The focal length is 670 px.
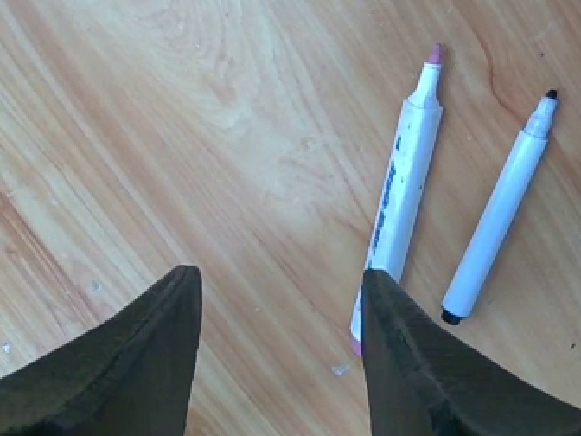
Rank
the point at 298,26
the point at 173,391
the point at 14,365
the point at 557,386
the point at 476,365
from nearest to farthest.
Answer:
the point at 476,365 < the point at 173,391 < the point at 298,26 < the point at 557,386 < the point at 14,365

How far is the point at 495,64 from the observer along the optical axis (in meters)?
0.207

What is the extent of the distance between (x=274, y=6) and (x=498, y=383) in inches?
6.45

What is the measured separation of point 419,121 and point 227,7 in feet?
0.243

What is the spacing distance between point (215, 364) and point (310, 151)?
0.098m

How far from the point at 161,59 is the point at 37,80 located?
51 millimetres

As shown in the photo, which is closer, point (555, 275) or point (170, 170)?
point (555, 275)

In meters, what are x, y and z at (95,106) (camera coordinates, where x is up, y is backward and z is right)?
(0.041, -0.246, -0.071)

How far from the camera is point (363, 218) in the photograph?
236 millimetres

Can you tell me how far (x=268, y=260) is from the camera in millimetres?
251

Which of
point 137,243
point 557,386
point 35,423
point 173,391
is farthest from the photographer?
point 137,243

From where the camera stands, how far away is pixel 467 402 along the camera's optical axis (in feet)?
0.254

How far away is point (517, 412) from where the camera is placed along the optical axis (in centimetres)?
7.3

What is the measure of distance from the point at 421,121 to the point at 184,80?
0.084 m

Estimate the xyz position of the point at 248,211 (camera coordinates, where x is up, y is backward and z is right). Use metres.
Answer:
(0.002, -0.246, -0.015)

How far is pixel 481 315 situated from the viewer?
0.779 ft

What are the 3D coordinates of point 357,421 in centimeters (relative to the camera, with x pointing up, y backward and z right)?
(-8.0, -26.5, 2.6)

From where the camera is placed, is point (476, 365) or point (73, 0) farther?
point (73, 0)

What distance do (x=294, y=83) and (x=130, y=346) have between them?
0.143m

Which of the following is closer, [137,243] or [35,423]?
[35,423]

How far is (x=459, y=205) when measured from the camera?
0.226 m

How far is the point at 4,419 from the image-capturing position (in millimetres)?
71

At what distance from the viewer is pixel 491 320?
237 mm
